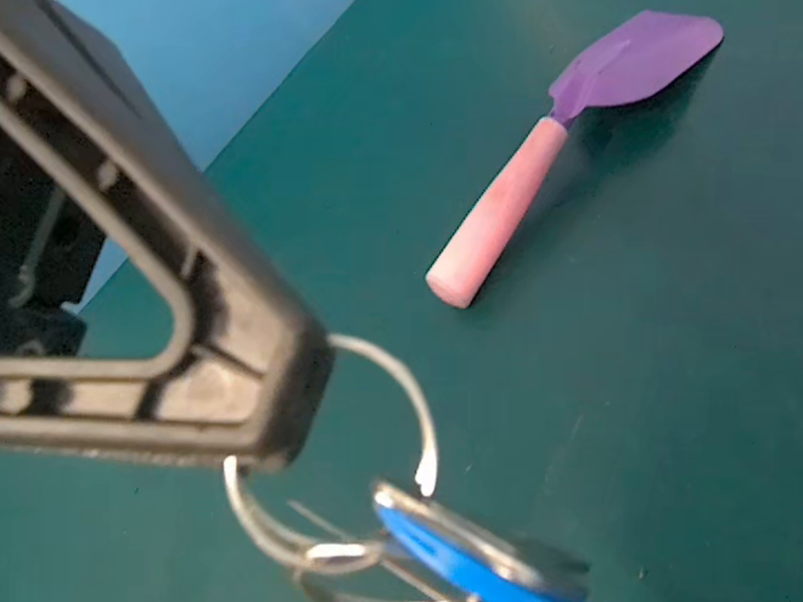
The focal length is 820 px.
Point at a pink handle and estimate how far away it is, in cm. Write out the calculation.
Pixel: (466, 259)
Opposite edges: (441, 299), (553, 119)
Size in pixels = √((553 − 441)² + (299 − 119)²) = 212 px
Real size ≈ 10.4 cm
Distance = focal length × real size ÷ size in pixels = 820 × 10.4 ÷ 212 = 40.2 cm
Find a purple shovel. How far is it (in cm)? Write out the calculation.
Pixel: (652, 46)
Opposite edges: (427, 280), (681, 14)
Size in pixels = √((681 − 427)² + (280 − 14)²) = 368 px
Real size ≈ 19.7 cm
Distance = focal length × real size ÷ size in pixels = 820 × 19.7 ÷ 368 = 43.9 cm
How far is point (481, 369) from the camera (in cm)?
38.5
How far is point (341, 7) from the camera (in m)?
0.754
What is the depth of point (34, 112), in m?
0.100
